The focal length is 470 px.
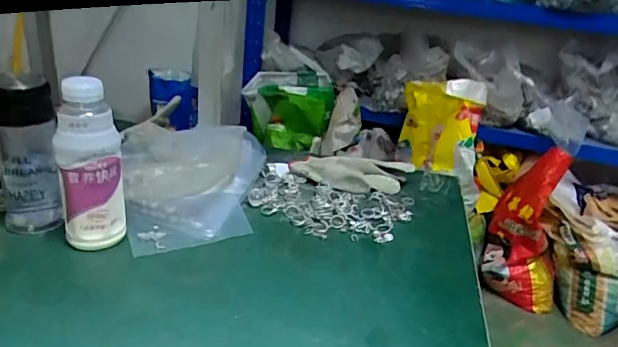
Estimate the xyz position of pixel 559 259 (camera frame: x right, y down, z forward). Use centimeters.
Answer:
(90.5, 31.1, 170.1)

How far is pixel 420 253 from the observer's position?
2.038ft

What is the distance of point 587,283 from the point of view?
163.8 cm

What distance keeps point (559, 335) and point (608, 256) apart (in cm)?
32.4

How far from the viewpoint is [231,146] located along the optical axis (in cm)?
72.1

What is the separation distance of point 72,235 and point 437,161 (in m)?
1.297

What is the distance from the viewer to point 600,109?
5.601 ft

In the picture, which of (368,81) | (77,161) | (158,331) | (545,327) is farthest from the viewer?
(368,81)

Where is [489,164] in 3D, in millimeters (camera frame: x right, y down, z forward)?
(699, -35, 1825)

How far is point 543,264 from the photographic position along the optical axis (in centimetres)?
169.7

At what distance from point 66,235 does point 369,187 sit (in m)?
0.441

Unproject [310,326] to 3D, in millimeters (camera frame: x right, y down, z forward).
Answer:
(2, 153, 472)

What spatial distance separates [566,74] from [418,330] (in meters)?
1.540

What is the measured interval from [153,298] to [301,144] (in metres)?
1.274

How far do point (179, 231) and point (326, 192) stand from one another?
0.235 m

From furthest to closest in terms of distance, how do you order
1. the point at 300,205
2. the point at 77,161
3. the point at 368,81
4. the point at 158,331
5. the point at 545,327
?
the point at 368,81 > the point at 545,327 > the point at 300,205 > the point at 77,161 > the point at 158,331

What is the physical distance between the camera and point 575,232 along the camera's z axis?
1672 millimetres

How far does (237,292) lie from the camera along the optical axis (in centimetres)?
51.2

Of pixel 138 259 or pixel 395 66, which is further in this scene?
pixel 395 66

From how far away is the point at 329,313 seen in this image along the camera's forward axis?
1.613 ft

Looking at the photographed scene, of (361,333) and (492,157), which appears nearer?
(361,333)

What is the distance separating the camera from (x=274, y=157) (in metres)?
0.842
